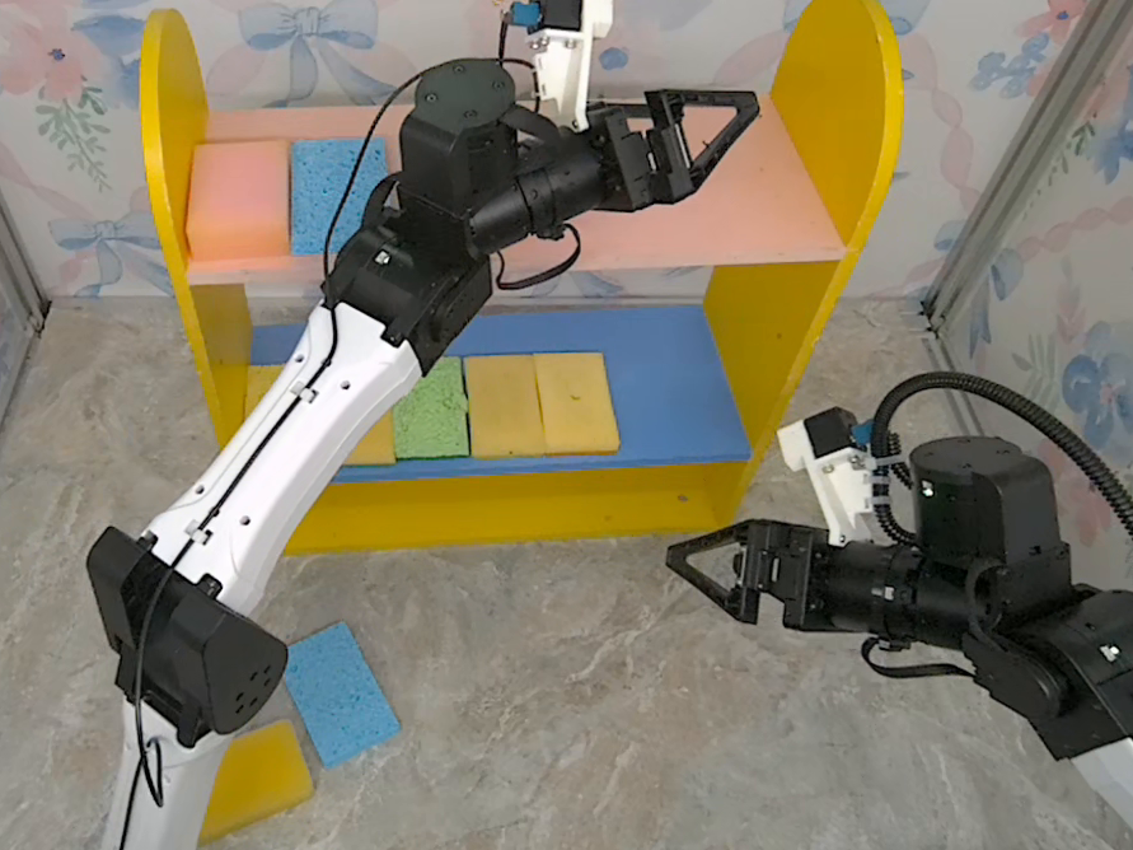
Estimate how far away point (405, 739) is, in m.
0.88
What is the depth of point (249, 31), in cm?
98.1
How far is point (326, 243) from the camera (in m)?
0.58
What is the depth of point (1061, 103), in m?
1.00
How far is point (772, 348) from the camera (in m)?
0.80
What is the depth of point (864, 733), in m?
0.89
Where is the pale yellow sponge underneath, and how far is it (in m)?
(506, 414), 0.917 m
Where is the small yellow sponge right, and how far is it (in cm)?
(576, 407), 92.2 cm
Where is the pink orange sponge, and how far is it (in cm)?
(243, 188), 70.5 cm
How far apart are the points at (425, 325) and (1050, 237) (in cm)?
87.8
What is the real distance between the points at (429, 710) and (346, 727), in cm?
8.1
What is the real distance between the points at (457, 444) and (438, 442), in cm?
1.8
